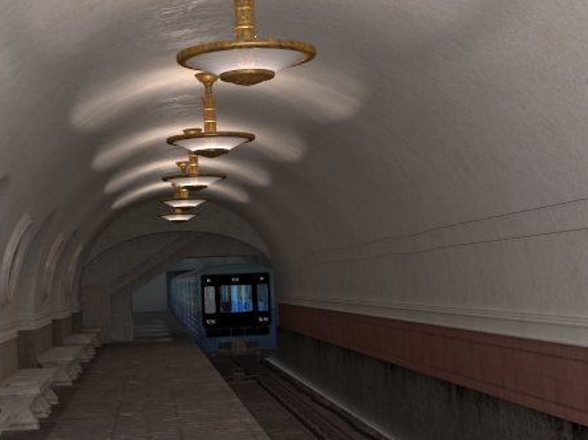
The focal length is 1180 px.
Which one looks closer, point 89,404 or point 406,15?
point 406,15

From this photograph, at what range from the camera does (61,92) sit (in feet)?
36.4

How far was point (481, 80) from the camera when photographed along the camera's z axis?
32.3 ft

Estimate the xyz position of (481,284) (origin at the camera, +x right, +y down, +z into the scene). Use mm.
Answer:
(2031, 705, 12956)

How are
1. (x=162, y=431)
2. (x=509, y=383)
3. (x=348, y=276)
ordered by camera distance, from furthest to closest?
(x=348, y=276), (x=162, y=431), (x=509, y=383)

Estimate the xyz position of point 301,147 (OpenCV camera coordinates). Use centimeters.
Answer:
(11, -107, 1748)

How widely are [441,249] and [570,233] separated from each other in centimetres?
435

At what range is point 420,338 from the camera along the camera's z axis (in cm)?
1608

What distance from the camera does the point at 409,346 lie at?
54.9 ft

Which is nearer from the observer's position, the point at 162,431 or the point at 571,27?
the point at 571,27

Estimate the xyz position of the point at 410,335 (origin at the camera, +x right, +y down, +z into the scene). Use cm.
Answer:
(164, 164, 1664)

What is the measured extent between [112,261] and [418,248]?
61.8 ft

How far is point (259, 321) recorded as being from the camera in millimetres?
32365

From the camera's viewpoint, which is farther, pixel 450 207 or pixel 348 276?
pixel 348 276

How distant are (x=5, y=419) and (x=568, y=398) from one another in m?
5.00

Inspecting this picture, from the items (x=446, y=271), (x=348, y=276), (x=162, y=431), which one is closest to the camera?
(x=162, y=431)

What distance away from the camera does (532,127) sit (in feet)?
31.8

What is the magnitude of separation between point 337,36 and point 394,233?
6.07 meters

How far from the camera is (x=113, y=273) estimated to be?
1297 inches

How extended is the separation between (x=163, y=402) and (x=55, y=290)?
9.84 meters

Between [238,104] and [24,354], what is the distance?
21.7 feet

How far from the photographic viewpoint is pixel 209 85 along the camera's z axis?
524 inches

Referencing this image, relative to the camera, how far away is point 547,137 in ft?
31.3
